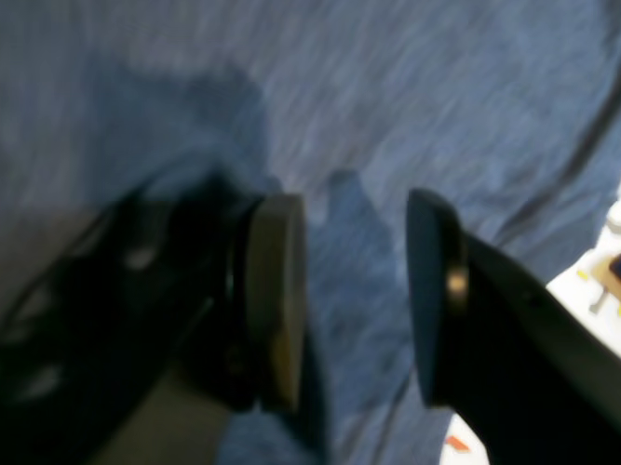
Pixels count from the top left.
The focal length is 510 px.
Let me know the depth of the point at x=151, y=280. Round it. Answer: Its depth is about 14 centimeters.
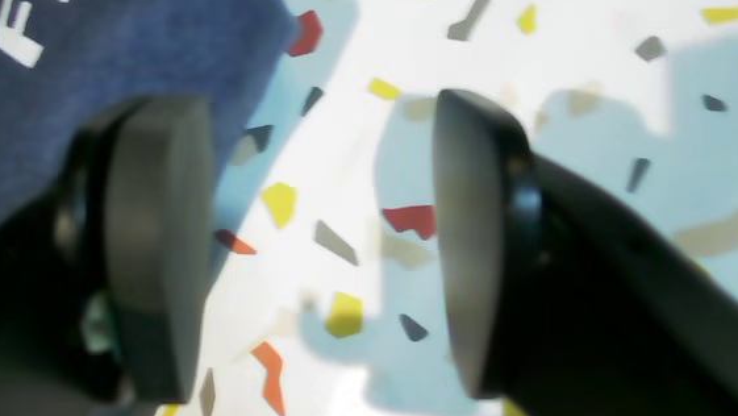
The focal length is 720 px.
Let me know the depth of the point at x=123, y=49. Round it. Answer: Its depth is about 19 centimeters.
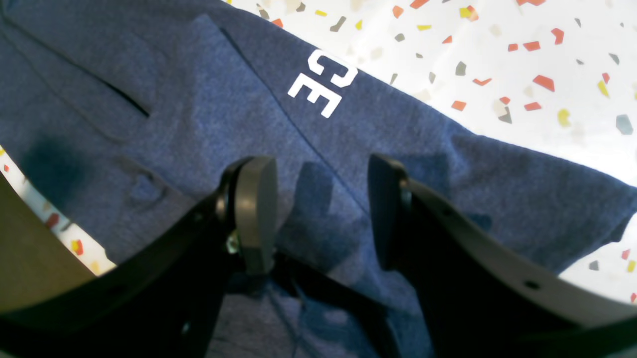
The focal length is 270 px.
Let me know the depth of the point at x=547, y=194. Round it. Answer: Its depth is about 14 centimeters.
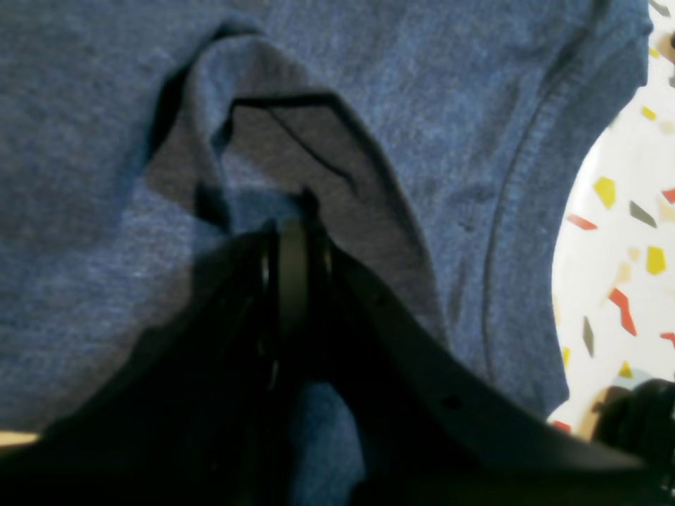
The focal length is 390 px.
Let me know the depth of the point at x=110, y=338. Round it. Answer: Its depth is about 8 centimeters.
